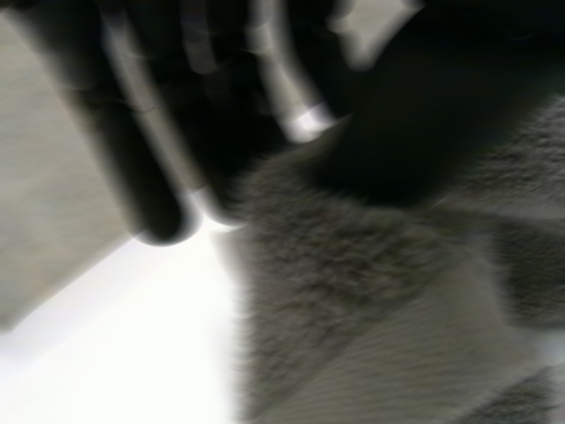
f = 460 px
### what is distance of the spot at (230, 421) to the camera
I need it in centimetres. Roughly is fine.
Measured from the camera, the spot at (230, 421) is 22 centimeters away.

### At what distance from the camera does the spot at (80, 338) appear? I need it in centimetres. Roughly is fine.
The depth of the spot at (80, 338) is 40 centimeters.

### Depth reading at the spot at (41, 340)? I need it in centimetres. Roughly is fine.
The camera is separated from the spot at (41, 340) by 46 centimeters.

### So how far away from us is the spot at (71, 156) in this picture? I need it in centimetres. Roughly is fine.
The range from the camera to the spot at (71, 156) is 54 centimeters.

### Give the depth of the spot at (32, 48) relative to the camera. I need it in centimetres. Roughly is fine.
The camera depth at the spot at (32, 48) is 50 centimeters.

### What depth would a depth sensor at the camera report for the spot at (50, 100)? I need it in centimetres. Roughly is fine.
The spot at (50, 100) sits 51 centimeters from the camera.

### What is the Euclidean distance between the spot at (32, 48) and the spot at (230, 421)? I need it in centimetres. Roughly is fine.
The actual distance between the spot at (32, 48) and the spot at (230, 421) is close to 46 centimeters.

